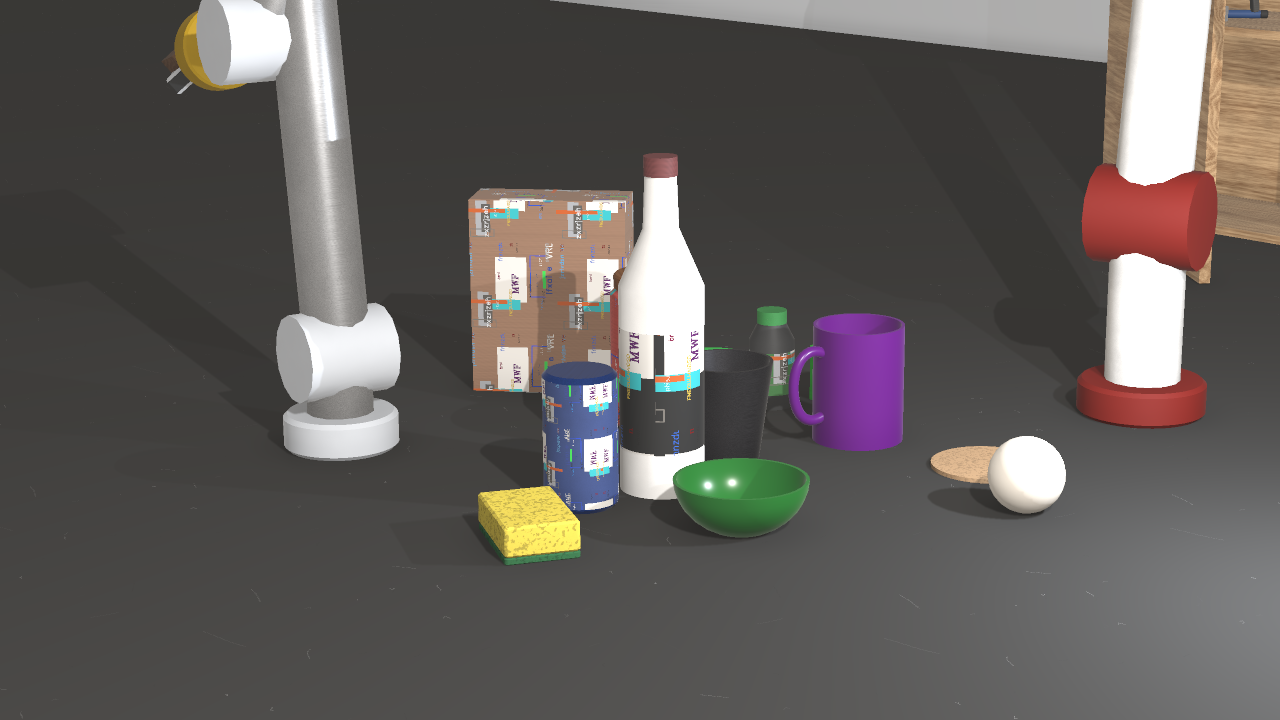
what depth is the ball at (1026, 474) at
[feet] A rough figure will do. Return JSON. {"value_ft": 6}
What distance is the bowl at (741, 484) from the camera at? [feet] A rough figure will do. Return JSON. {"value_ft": 7}
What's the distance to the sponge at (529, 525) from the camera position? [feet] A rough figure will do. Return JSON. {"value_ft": 6}
